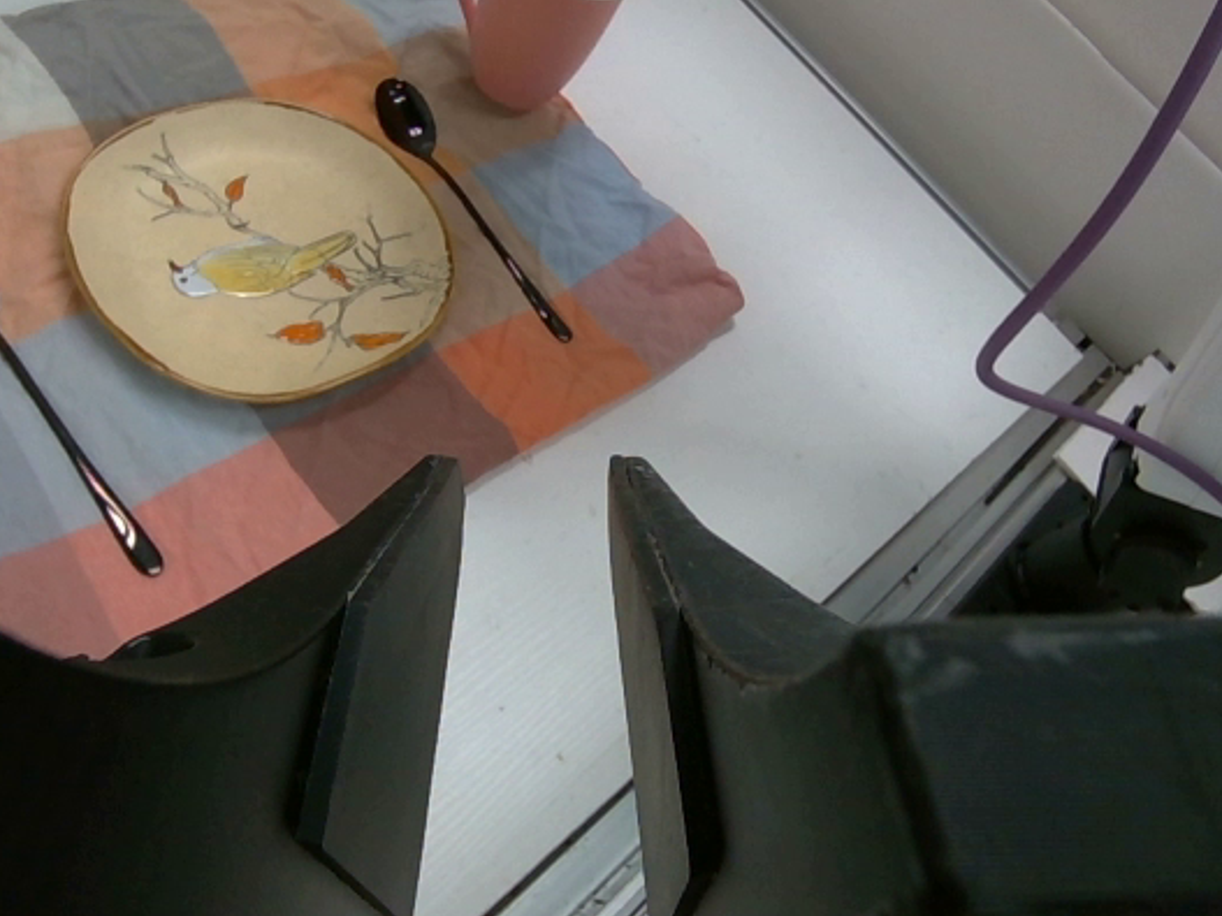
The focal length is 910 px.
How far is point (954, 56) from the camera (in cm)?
76.9
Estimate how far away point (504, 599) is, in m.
0.45
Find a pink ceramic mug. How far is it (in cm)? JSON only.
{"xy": [536, 24], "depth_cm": 53.8}
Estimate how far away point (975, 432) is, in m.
0.63
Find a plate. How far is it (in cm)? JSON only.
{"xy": [251, 244], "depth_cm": 49.3}
